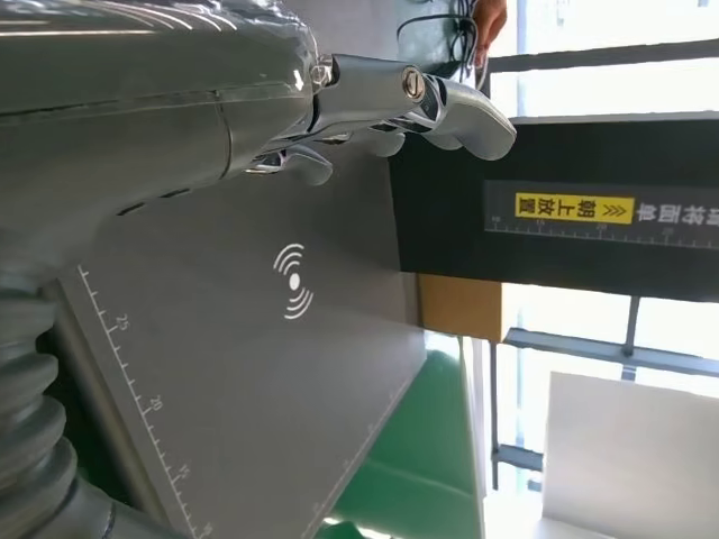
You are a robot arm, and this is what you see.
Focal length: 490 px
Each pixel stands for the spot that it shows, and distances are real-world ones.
The Euclidean distance from the spot at (681,259) to the spot at (703,201) measures 2 inches.
The depth of the spot at (690,267) is 14 inches.
Measured point to point, the spot at (625,157) and the spot at (690,267) are 4 inches apart.
The spot at (90,449) sits 9 inches from the camera.
From the lens, the spot at (681,259) is about 14 inches away.
